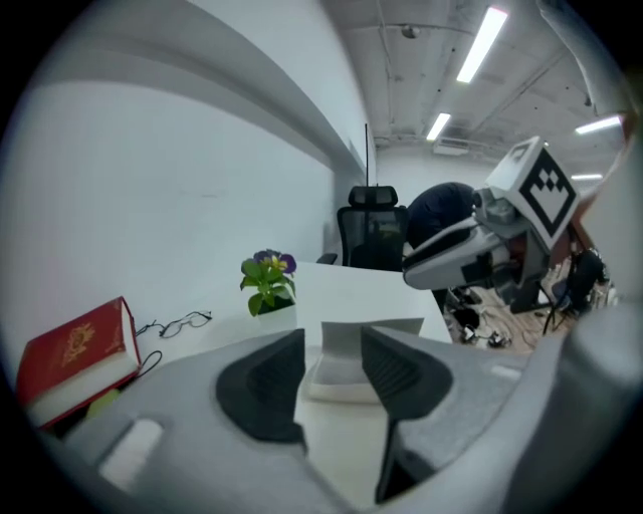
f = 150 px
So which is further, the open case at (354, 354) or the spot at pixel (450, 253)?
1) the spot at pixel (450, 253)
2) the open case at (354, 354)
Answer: 2)
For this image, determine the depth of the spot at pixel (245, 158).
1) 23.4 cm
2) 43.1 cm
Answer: 2)
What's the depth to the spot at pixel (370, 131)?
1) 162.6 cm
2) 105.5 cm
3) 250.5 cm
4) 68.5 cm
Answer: 3)
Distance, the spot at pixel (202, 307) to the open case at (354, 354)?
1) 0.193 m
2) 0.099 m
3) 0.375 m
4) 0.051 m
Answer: 3)
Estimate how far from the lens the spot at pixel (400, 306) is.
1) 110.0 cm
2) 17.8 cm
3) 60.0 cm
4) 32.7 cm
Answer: 4)
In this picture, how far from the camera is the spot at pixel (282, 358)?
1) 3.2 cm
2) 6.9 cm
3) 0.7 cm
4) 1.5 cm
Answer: 2)
